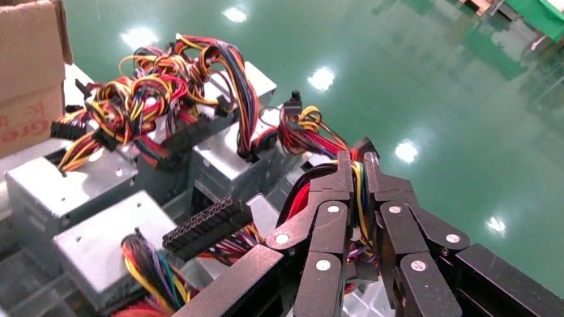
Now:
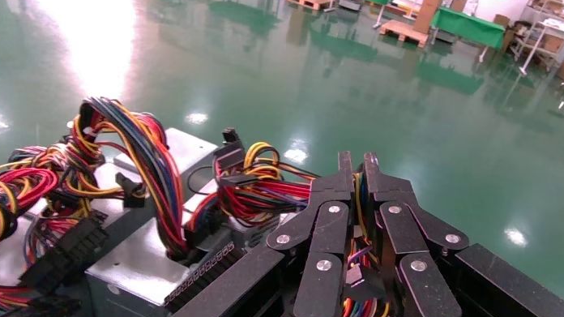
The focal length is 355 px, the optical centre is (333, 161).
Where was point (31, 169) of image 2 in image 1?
[170, 76]
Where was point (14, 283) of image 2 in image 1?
[159, 142]
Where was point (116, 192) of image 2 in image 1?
[214, 104]
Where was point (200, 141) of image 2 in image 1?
[265, 78]
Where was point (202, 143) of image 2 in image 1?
[267, 81]
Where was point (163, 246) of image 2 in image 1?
[236, 146]
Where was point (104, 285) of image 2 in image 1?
[201, 159]
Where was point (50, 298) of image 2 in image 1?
[177, 157]
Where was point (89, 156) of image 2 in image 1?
[204, 76]
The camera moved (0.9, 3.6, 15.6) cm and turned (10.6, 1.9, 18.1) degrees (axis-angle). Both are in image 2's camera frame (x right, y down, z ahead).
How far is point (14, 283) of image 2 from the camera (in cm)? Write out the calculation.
Same point in image 1: (159, 142)
Lens distortion: small
Corrected for the turn = (159, 142) rotated by (-10.6, -1.9, -18.1) degrees = (154, 267)
Parallax in x = 154 - 14 = 140 px
Pixels from centre = 154 - 333 = -179 px
Depth = (focal length * move right - pixels from centre * move ahead) / parallax = (355 * 0.9 - (-179) * 15.6) / 140 = (319.5 - (-2792.4)) / 140 = 3111.9 / 140 = 22.2 cm
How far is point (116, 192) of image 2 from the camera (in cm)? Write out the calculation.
Same point in image 1: (214, 104)
Lens distortion: small
Corrected for the turn = (214, 104) rotated by (-10.6, -1.9, -18.1) degrees = (200, 211)
Parallax in x = 200 - 116 = 84 px
Pixels from centre = 200 - 333 = -133 px
Depth = (focal length * move right - pixels from centre * move ahead) / parallax = (355 * 0.9 - (-133) * 15.6) / 84 = (319.5 - (-2074.8)) / 84 = 2394.3 / 84 = 28.5 cm
